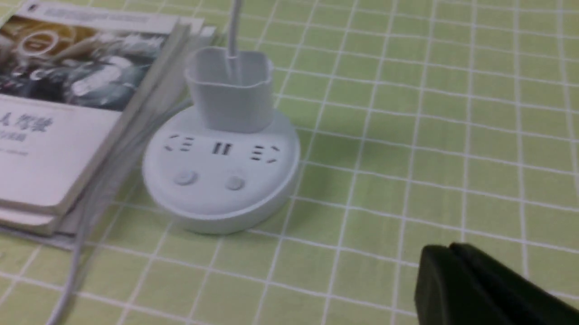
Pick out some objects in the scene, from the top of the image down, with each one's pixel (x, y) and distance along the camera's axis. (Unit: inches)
book: [73, 78], 15.8 in
book: [172, 87], 17.5 in
white plug adapter: [244, 104], 13.4 in
white round power strip: [211, 181], 13.4 in

